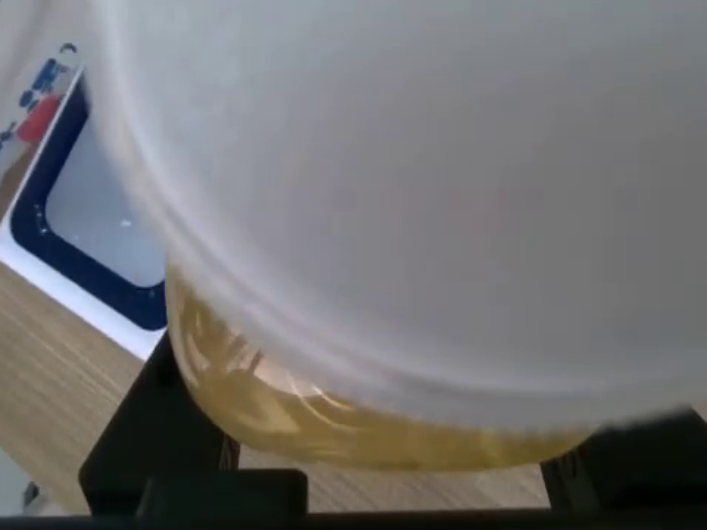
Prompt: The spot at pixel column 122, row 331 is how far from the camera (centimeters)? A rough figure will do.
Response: Estimated at 17 cm.

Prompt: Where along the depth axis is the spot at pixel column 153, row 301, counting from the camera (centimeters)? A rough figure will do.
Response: 17 cm.

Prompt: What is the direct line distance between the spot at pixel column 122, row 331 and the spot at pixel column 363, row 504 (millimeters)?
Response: I'd say 120 mm.

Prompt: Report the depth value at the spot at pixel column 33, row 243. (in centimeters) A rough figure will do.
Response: Maybe 18 cm.

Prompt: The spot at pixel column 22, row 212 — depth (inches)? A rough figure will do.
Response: Approximately 7 in.

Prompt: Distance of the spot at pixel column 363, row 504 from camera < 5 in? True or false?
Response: false

